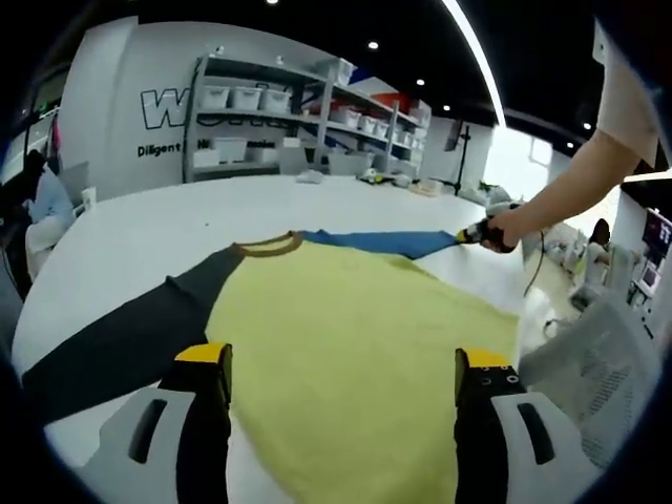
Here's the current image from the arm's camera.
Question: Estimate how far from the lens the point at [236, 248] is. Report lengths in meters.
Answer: 0.345 m.

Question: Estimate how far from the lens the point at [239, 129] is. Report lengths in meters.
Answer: 2.213 m.

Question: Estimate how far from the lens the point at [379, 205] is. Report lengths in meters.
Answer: 0.797 m.

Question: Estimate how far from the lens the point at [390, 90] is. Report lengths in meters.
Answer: 3.744 m.

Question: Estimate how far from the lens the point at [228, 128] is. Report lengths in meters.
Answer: 2.102 m.

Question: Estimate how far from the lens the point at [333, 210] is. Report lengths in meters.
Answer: 0.638 m.

